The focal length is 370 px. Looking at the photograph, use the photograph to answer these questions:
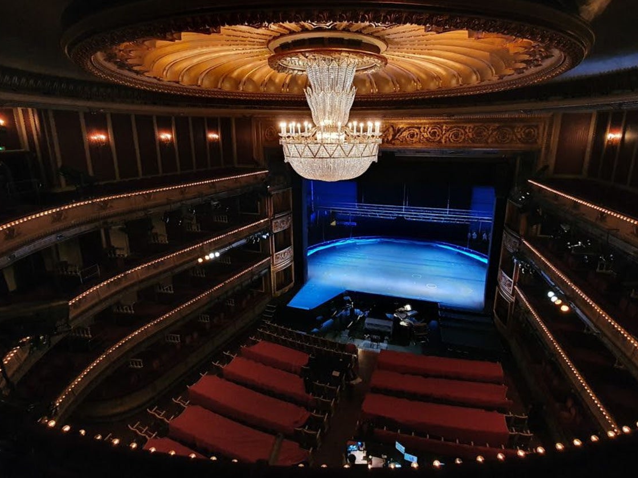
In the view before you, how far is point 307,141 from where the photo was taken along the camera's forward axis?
6.21m

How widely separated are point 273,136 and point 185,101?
4.68 metres

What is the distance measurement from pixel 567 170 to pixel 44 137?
47.8 feet

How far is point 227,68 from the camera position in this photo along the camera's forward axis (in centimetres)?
669

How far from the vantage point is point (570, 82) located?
23.9 feet

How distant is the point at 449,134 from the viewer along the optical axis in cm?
1237

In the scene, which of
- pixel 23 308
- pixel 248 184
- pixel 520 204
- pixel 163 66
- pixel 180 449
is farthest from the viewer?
pixel 248 184

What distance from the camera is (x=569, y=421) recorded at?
844cm

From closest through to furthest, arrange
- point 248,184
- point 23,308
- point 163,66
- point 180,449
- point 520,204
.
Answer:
point 23,308 < point 163,66 < point 180,449 < point 520,204 < point 248,184

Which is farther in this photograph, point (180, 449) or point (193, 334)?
point (193, 334)

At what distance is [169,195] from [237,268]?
454 centimetres

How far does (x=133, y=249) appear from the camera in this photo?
1209 cm

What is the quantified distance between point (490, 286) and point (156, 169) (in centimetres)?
1271

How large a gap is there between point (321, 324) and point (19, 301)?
945 centimetres

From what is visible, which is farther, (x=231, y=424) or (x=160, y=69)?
(x=231, y=424)

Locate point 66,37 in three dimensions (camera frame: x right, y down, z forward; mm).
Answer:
(-2412, -1925, 3596)

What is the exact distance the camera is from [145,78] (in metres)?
6.11

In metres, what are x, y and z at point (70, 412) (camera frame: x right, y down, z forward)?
(-5.23, 3.65, 7.92)

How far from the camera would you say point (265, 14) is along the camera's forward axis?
281cm

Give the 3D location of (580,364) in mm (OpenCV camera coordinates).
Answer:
(5834, 2797, 8190)

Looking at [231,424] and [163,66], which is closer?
[163,66]

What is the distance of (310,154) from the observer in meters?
6.19

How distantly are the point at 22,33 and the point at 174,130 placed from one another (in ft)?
30.2
